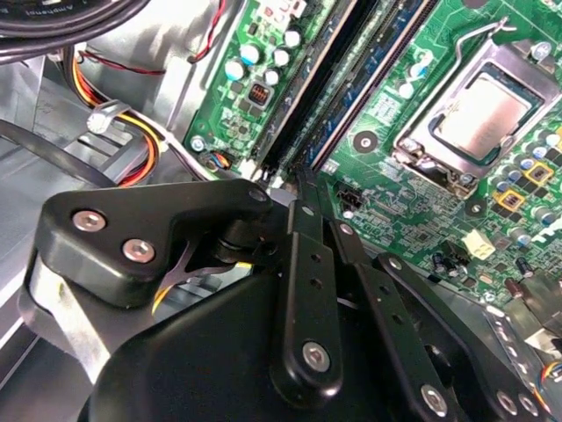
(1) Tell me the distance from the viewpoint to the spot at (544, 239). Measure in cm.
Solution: 20.1 centimetres
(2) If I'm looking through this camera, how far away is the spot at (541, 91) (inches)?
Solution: 6.0 inches
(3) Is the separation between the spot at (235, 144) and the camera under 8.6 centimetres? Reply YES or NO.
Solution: NO
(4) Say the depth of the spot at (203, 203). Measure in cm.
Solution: 9.9 centimetres
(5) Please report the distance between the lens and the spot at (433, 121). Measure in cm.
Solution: 16.3 centimetres
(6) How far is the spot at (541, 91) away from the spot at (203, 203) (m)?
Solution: 0.156 metres
